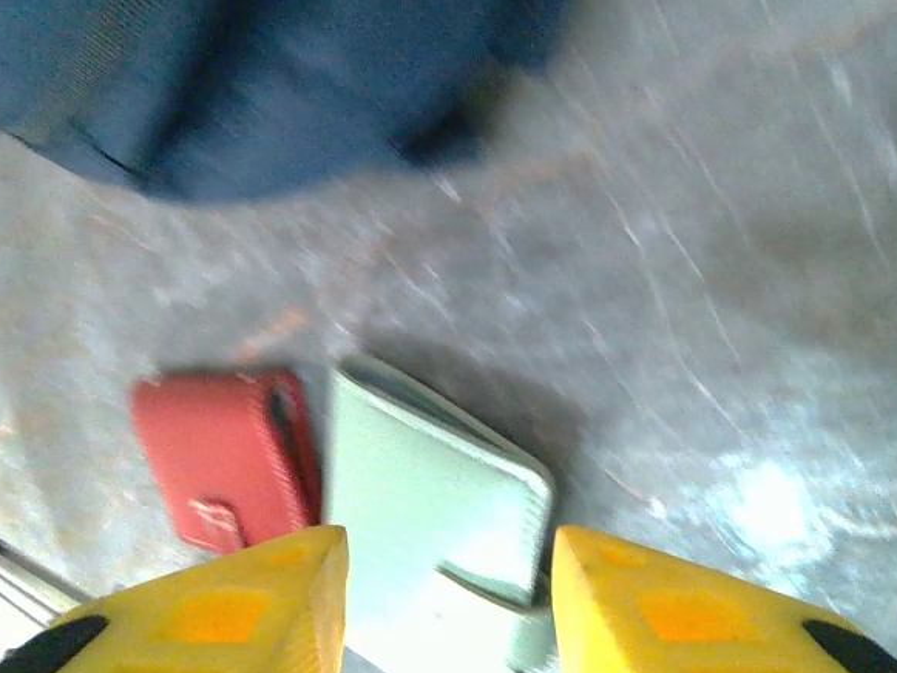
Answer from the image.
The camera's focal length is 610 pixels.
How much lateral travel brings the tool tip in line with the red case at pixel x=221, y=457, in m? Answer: Just about 0.087 m to the left.
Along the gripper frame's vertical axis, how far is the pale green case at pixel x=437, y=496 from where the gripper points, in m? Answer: The gripper should go 0.041 m down.
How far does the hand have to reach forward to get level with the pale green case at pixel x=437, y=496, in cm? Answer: 6.0 cm from the fingertips.
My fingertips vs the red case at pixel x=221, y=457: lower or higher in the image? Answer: The fingertips are lower in the image.
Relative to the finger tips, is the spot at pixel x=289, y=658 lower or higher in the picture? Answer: In the picture, the spot at pixel x=289, y=658 appears lower than the finger tips.
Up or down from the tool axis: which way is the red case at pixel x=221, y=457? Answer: Move the gripper down.
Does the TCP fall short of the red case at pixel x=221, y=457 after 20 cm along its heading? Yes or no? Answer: no
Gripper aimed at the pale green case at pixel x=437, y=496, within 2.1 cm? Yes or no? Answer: no
